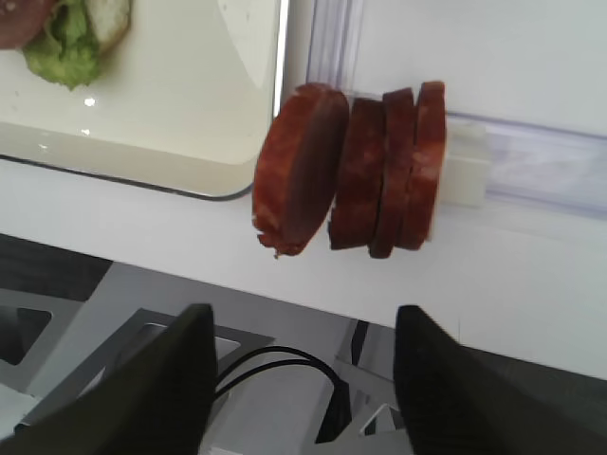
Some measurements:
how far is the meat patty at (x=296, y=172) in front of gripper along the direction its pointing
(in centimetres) About 5.1 cm.
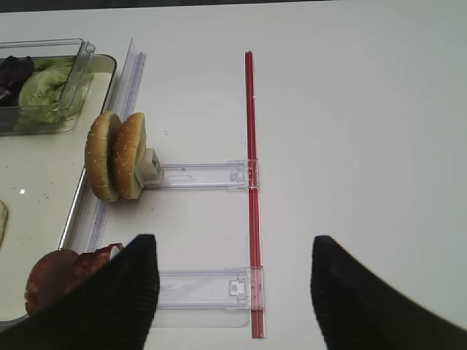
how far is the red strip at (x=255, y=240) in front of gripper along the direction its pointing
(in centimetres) About 20.8 cm.
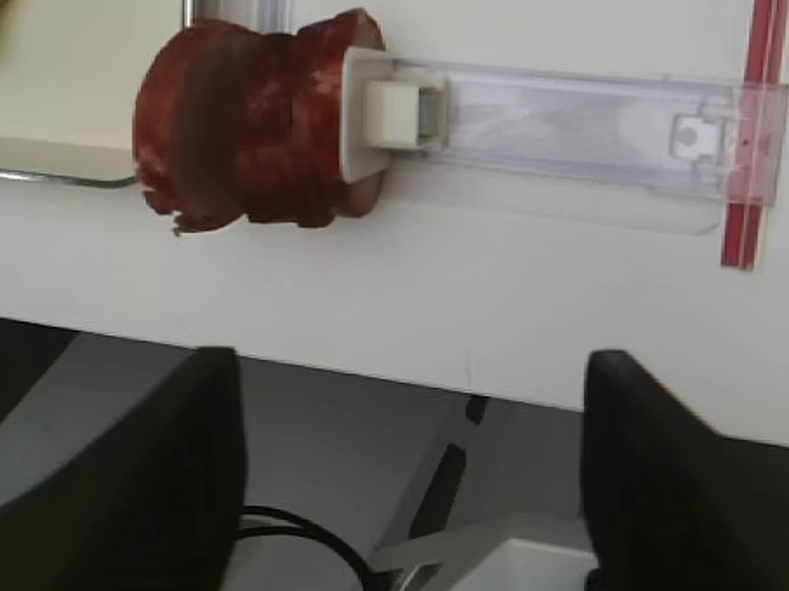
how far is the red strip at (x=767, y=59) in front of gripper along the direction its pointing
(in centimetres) About 16.3 cm.
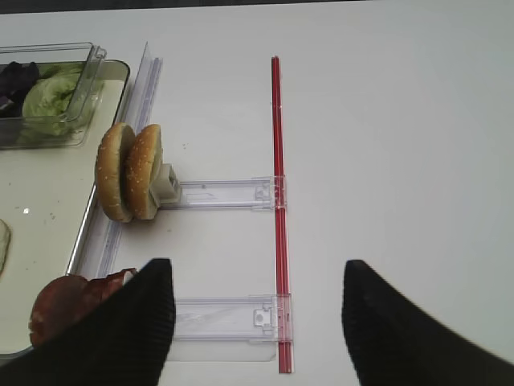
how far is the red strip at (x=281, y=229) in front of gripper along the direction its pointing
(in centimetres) About 24.0 cm.
